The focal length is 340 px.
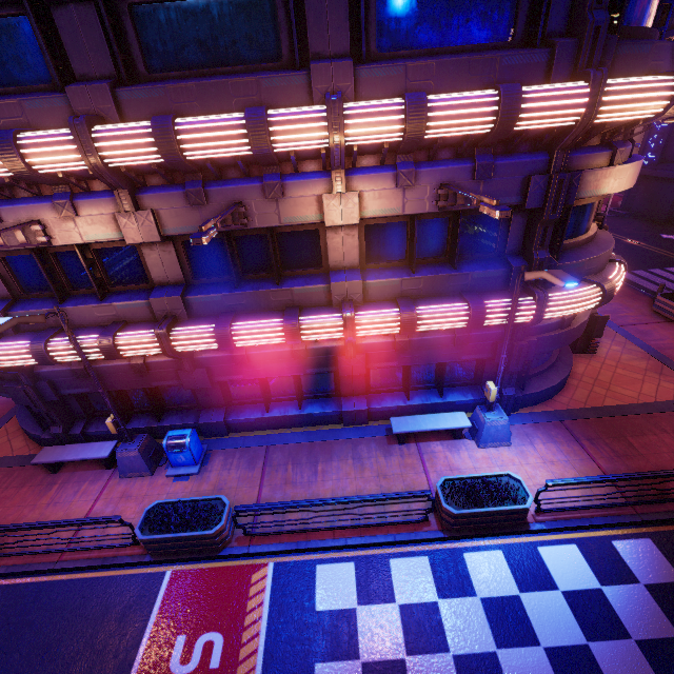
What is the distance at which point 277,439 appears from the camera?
11680mm

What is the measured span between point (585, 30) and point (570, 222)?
4.50 meters

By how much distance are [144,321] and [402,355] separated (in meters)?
7.77

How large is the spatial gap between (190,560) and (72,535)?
3.62 metres

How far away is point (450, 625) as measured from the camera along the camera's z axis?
7160mm

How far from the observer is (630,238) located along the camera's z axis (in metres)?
27.5

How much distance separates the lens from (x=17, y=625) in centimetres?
777

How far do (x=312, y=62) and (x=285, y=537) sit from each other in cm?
1105

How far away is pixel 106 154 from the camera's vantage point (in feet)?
22.5

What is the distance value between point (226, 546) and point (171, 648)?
2087 mm

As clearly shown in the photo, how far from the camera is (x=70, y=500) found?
1027 centimetres

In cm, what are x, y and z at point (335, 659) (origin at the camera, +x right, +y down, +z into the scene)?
(-3, 654, 683)

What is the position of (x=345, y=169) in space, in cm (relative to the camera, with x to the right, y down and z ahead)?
(21, -400, 803)

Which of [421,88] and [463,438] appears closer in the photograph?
[421,88]

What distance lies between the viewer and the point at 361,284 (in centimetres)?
927

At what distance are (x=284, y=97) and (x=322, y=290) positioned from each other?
447 cm

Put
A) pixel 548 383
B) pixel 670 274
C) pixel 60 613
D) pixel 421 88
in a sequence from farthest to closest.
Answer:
pixel 670 274 → pixel 548 383 → pixel 60 613 → pixel 421 88

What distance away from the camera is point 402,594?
770 cm

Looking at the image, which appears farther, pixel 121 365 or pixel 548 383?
pixel 548 383

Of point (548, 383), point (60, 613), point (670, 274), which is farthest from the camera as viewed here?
point (670, 274)

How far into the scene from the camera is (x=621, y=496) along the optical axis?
8680 millimetres

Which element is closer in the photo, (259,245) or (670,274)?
(259,245)

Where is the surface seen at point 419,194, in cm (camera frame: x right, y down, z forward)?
(203, -350, 826)
